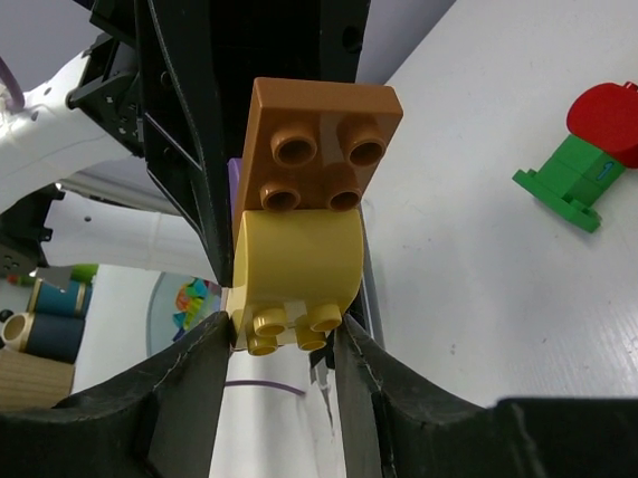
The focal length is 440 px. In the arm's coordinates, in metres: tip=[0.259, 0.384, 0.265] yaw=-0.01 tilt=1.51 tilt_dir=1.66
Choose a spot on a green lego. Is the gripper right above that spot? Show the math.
Green lego: pixel (580, 172)
Going straight down, the gripper lands at: (281, 320)
Error right in the picture: about 0.041 m
Error up in the picture: about 0.150 m
Picture right, in the arm's axes = (cos(yaw), sin(yaw)) = (cos(-0.01), sin(-0.01)) = (1.000, -0.010)
Picture up, in the arm's axes = (-sin(yaw), cos(yaw)) = (0.010, 1.000)
Move = error right * picture right + error up * picture up = 0.041 * (1.000, -0.010) + 0.150 * (0.010, 1.000) = (0.043, 0.150) m
Target = tip + move = (0.259, 0.384) + (0.043, 0.150) = (0.302, 0.534) m
Length of the move = sqrt(0.043^2 + 0.150^2) = 0.156 m
Lined up (within 0.02 m)? 0.156 >= 0.02, so no
